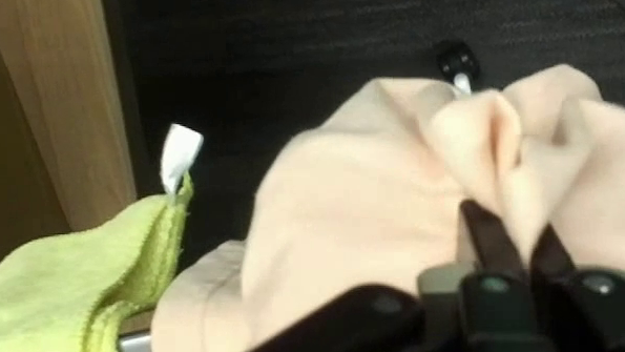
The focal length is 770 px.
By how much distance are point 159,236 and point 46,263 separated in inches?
2.34

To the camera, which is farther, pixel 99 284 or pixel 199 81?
pixel 199 81

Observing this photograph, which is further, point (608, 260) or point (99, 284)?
point (99, 284)

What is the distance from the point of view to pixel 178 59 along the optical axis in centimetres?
139.9

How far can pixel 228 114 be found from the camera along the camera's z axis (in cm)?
139.6

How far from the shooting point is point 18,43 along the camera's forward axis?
0.642 metres

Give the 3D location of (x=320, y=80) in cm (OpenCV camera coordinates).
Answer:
(1.6, -16.7, 133.7)

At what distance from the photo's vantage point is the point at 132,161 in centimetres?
64.4

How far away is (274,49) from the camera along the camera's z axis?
1.347m

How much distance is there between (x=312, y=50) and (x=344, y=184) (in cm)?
116.9

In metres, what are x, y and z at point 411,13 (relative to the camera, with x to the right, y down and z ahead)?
(0.166, -0.273, 1.270)

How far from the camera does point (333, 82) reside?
133.2cm

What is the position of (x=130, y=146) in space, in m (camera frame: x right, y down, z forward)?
(-0.148, -0.025, 0.642)

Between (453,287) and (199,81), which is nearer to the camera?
(453,287)

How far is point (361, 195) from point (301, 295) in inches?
1.04

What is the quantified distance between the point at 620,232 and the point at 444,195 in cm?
3.8

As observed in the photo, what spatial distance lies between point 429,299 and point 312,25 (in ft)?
4.009

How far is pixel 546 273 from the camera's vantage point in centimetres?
13.6

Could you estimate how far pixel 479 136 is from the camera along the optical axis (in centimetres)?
16.0

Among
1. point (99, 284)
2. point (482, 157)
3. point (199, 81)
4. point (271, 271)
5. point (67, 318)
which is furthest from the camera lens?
point (199, 81)

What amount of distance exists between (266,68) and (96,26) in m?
0.748

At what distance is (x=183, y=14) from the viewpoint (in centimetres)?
137.8

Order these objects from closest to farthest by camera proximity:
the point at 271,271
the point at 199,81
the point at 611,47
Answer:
the point at 271,271 < the point at 611,47 < the point at 199,81
